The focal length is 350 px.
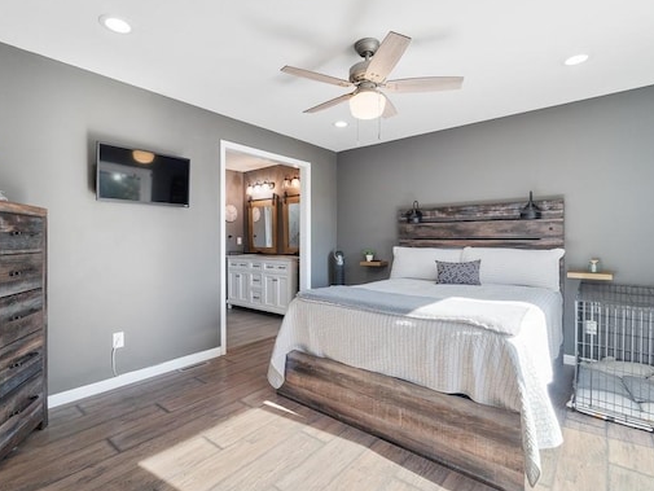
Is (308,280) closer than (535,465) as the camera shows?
No

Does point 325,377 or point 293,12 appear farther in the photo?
point 325,377

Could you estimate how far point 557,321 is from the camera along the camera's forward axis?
3.02 m

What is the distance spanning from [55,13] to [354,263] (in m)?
4.07

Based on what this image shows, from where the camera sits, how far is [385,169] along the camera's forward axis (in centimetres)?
481

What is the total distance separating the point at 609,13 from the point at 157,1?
8.44 feet

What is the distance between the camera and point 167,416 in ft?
8.05

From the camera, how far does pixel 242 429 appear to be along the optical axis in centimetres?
230

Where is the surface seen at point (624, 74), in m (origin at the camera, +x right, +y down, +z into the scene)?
(2.39, -1.37, 2.87)

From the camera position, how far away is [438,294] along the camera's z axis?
2911 millimetres

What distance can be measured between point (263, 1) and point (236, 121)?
2022mm

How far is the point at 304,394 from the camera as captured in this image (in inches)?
103

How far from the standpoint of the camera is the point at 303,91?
10.2 feet

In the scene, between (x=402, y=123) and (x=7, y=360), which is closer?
(x=7, y=360)

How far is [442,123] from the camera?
405 cm

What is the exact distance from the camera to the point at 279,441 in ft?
7.12

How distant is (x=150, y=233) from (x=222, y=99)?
1.41 m

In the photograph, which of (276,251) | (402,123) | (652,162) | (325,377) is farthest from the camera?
(276,251)

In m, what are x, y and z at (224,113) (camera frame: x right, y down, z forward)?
(-1.08, -1.39, 3.65)

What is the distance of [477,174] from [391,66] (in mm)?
2400

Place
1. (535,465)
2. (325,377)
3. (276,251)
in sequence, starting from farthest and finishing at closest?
1. (276,251)
2. (325,377)
3. (535,465)

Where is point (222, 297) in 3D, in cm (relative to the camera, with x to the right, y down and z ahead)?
(-112, 55, 375)

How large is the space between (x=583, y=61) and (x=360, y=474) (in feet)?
10.4
